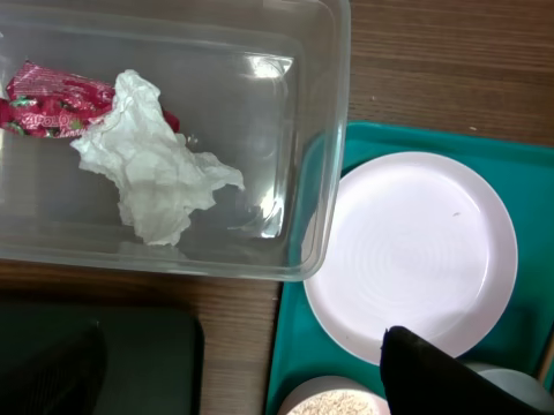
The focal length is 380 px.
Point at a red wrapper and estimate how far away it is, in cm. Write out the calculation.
Position in the image: (58, 102)
Endpoints: (44, 136), (62, 72)
Size in pixels = sqrt((62 - 44)^2 + (136 - 72)^2) = 66 px
Real size ≈ 5.0 cm
Depth = focal length * real size / size in pixels = 380 * 5.0 / 66 = 28.8 cm
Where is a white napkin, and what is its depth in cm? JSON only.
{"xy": [166, 178], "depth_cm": 28.4}
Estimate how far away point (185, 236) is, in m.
0.325
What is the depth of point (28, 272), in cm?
32.5
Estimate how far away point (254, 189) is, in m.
0.326
